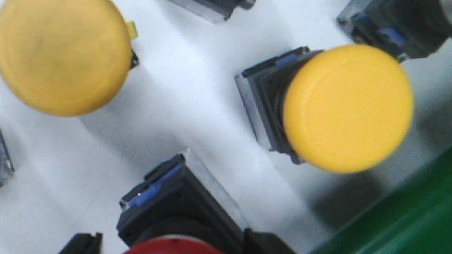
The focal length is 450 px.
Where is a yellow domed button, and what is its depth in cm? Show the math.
Location: (348, 103)
Opposite edges: (284, 108), (413, 108)
Apparent size = 413 − 284 = 129 px
True size ≈ 3.8 cm
Distance = focal length × true size / apparent size = 450 × 3.8 / 129 = 13.3 cm
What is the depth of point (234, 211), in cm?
16.2
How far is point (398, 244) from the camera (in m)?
0.15
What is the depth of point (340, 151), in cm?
13.6
